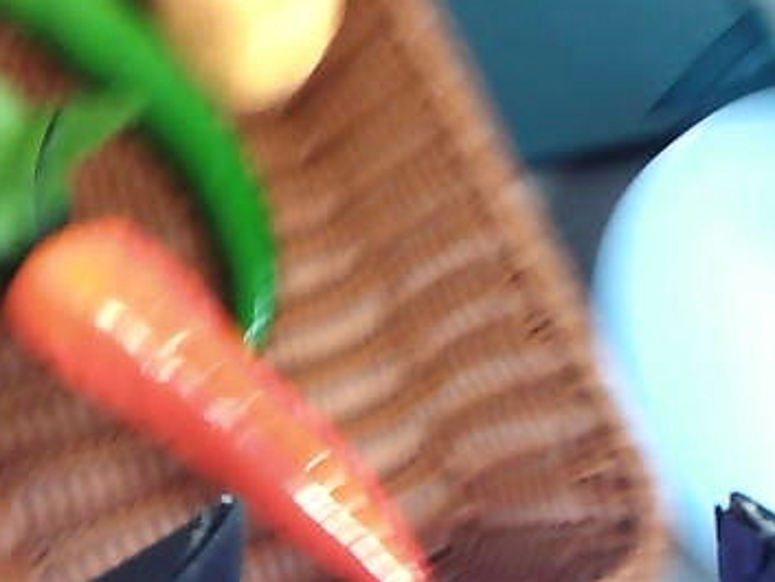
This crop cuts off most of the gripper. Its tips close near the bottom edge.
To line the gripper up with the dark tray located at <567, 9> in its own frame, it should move 0.036 meters right and 0.048 meters up.
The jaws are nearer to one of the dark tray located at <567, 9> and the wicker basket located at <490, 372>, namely the wicker basket.
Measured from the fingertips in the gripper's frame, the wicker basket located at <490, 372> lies 0.001 meters right, 0.055 meters down and 0.191 meters forward.
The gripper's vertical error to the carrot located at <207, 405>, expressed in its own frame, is 0.039 meters down.
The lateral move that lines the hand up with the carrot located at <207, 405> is 0.073 meters left.
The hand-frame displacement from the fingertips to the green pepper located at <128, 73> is 0.105 meters left, 0.038 meters up and 0.196 meters forward.
